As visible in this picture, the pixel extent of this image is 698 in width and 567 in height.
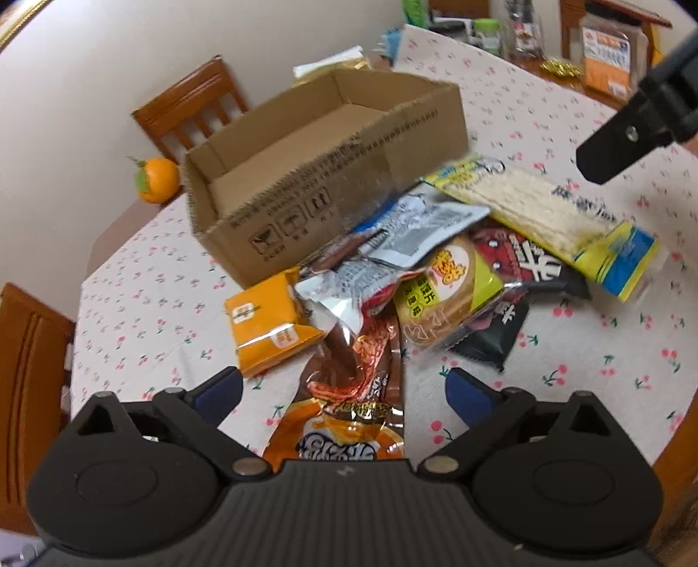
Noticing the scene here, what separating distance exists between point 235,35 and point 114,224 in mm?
897

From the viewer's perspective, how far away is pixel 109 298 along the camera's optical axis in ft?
1.211

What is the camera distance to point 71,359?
385mm

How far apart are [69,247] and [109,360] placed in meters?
1.194

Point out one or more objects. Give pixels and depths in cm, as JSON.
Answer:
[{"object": "round cake packet", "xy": [450, 297], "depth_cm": 15.8}, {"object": "orange packet", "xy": [266, 323], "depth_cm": 21.1}, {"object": "empty cardboard box", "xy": [332, 175], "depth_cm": 23.2}, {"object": "long yellow fish-snack packet", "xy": [546, 218], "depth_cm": 17.1}]

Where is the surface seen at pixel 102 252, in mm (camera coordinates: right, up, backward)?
(-471, 63, -490)

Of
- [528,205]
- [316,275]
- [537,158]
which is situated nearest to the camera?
[528,205]

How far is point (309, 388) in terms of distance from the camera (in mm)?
170

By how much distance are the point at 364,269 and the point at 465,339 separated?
0.071 meters

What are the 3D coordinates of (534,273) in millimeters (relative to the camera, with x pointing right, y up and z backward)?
(105, 7, -163)

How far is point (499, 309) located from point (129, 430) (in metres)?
0.182

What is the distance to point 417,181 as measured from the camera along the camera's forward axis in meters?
0.282

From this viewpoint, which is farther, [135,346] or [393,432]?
[135,346]

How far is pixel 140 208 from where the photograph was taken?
528 millimetres

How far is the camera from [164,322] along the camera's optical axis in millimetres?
292

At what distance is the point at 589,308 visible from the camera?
6.65 inches

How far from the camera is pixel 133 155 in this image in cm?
98.7

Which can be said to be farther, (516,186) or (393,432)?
(516,186)
